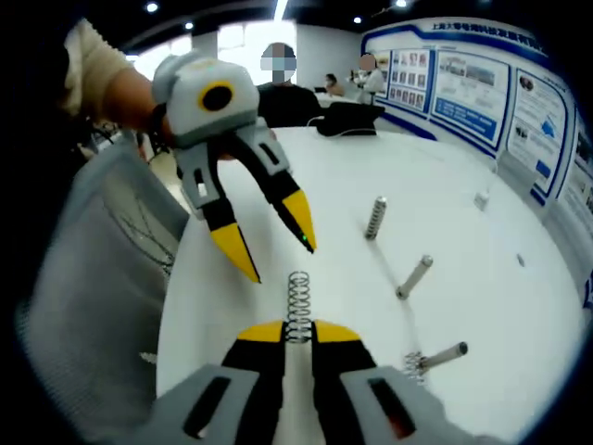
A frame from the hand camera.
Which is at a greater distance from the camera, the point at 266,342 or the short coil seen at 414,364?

The short coil seen at 414,364.

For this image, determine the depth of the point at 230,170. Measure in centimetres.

Around 37.5 cm.

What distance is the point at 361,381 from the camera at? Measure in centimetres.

Around 4.8 cm.

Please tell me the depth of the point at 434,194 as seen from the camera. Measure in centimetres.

Around 33.1 cm.

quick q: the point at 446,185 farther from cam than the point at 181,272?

Yes.

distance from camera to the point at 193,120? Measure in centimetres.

Around 11.2 cm.

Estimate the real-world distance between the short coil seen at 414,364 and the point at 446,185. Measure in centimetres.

Around 42.2 cm.

